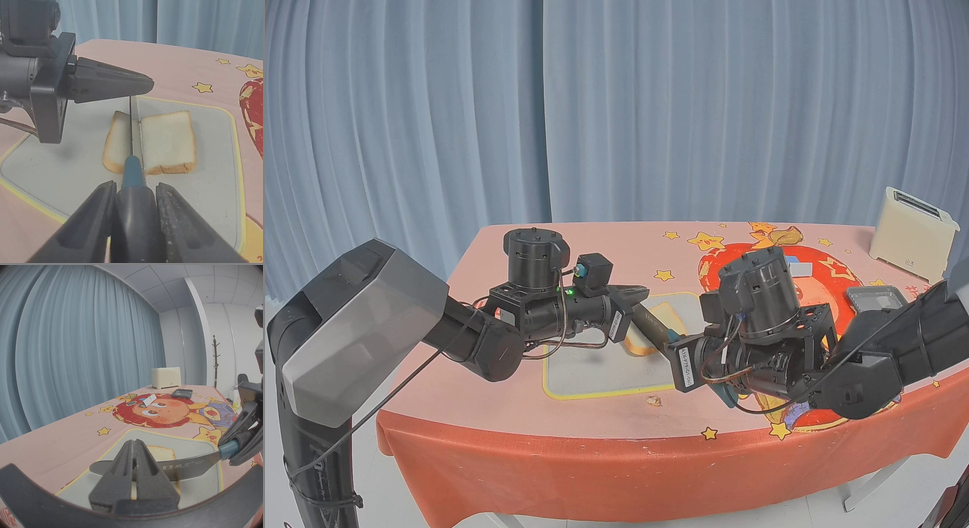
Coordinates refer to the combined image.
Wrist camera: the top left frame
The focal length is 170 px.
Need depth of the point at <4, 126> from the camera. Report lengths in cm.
22.2
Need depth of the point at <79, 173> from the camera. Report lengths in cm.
16.6
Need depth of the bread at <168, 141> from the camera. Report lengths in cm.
17.7
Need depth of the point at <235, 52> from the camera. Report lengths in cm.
71.8
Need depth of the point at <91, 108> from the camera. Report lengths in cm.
24.1
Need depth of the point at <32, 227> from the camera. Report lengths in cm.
12.8
